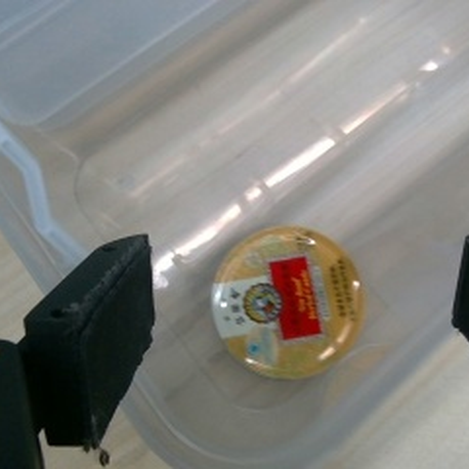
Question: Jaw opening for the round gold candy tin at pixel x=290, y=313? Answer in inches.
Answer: 3 in

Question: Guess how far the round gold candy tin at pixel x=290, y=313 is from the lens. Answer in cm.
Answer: 19 cm

